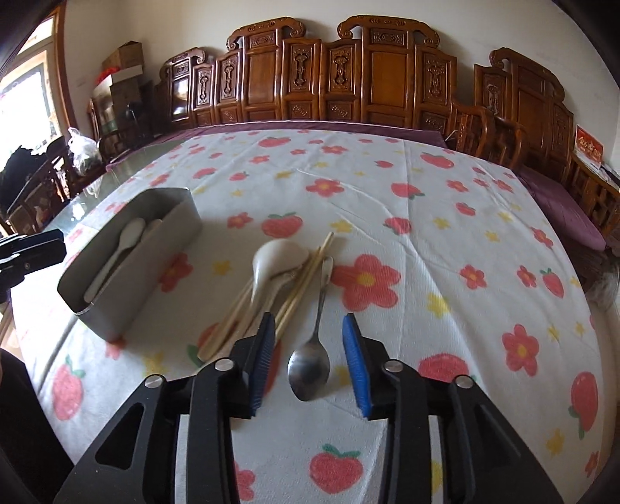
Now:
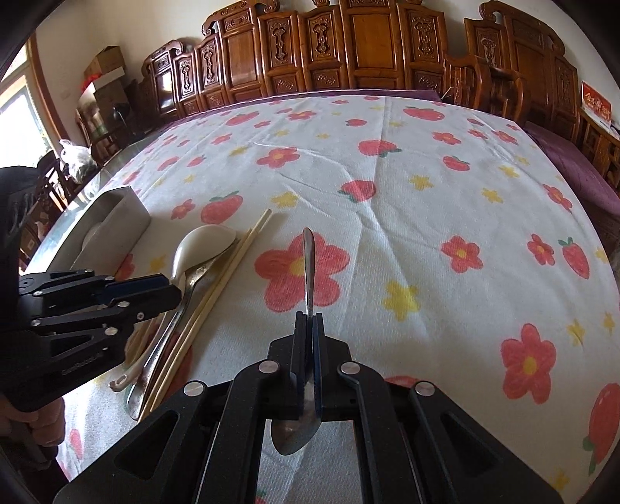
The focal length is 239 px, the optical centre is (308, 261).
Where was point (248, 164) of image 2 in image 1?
[298, 189]
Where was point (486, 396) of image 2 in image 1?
[496, 368]
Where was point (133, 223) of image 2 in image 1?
[190, 225]
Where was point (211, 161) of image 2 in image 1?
[256, 179]
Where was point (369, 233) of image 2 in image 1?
[411, 258]
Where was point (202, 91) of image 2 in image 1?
[217, 104]
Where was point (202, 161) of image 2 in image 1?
[246, 178]
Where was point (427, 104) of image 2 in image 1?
[439, 151]
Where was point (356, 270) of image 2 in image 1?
[406, 284]
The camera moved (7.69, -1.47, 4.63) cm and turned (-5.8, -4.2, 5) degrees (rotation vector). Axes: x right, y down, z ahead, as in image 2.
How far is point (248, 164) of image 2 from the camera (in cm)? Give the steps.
Match in image 1: (298, 189)
Lens distortion: too large to triangulate
Estimated depth: about 28.6 cm
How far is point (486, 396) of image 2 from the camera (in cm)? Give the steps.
Match in image 1: (496, 368)
Lens distortion: too large to triangulate
Estimated depth: about 9.1 cm
